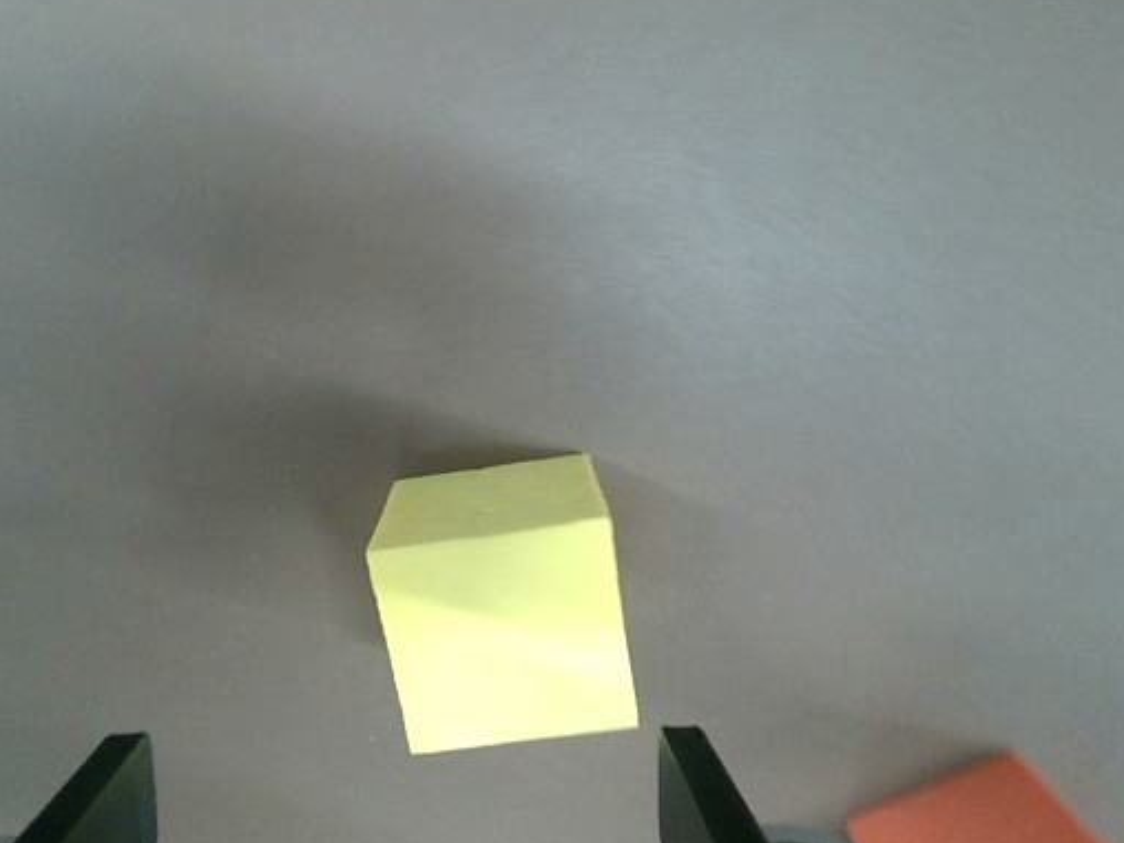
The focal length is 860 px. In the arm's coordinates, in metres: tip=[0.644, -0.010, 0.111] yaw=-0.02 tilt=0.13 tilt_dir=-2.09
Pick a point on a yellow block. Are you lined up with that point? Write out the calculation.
Yellow block: at (505, 605)
Where the gripper would land: (432, 616)
Error right in the image ~ 0.019 m
Error up in the image ~ 0.003 m
Image right, in the arm's axes = (cos(yaw), sin(yaw)) = (cos(-0.02), sin(-0.02)) = (1.000, -0.020)
Image up, in the arm's axes = (-sin(yaw), cos(yaw)) = (0.020, 1.000)
Move = error right * image right + error up * image up = 0.019 * (1.000, -0.020) + 0.003 * (0.020, 1.000) = (0.019, 0.003) m
New position = tip + move = (0.644, -0.010) + (0.019, 0.003) = (0.663, -0.007) m
Length of the move = sqrt(0.019**2 + 0.003**2) = 0.019 m
Lined up (within 0.02 m)? 0.019 < 0.02, so yes
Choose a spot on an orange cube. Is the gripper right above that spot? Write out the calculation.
Orange cube: at (981, 839)
Where the gripper would land: (432, 616)
Error right in the image ~ 0.165 m
Error up in the image ~ -0.089 m
Image right, in the arm's axes = (cos(yaw), sin(yaw)) = (cos(-0.02), sin(-0.02)) = (1.000, -0.020)
Image up, in the arm's axes = (-sin(yaw), cos(yaw)) = (0.020, 1.000)
Move = error right * image right + error up * image up = 0.165 * (1.000, -0.020) + (-0.089) * (0.020, 1.000) = (0.163, -0.092) m
New position = tip + move = (0.644, -0.010) + (0.163, -0.092) = (0.807, -0.102) m
Length of the move = sqrt(0.163**2 + (-0.092)**2) = 0.187 m
Lined up (within 0.02 m)? 0.187 >= 0.02, so no
